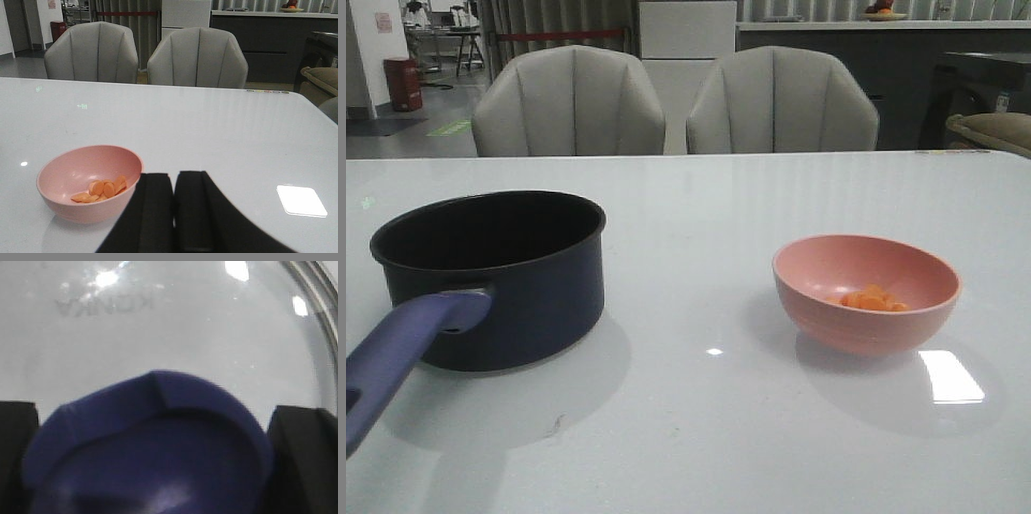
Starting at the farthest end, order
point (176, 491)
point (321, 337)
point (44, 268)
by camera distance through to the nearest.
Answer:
point (321, 337)
point (44, 268)
point (176, 491)

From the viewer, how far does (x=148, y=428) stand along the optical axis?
0.094 metres

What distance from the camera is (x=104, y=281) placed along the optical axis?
0.535 feet

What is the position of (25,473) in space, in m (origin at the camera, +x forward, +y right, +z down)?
(0.090, -0.027, 0.016)

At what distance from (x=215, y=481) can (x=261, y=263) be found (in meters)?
0.101

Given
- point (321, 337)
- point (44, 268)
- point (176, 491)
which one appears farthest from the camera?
point (321, 337)

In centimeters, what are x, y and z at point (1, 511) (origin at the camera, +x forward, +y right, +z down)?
(8.2, -2.9, 2.1)

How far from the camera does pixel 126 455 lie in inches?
3.65

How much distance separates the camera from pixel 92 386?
17.0 cm

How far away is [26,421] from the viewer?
0.101 meters

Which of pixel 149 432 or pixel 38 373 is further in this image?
pixel 38 373

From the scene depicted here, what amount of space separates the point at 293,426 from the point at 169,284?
81 mm

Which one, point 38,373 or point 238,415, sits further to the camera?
point 38,373

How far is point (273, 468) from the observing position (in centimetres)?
10.1

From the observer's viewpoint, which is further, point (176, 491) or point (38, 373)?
point (38, 373)

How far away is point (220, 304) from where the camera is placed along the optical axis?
0.561 ft

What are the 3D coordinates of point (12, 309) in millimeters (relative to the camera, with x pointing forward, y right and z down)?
(161, -55, -27)

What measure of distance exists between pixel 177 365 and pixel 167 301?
0.024m

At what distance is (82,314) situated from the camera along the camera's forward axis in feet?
0.539

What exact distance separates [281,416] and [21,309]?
99 mm

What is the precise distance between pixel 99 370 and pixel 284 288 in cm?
7.5

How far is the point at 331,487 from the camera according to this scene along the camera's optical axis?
9.1cm
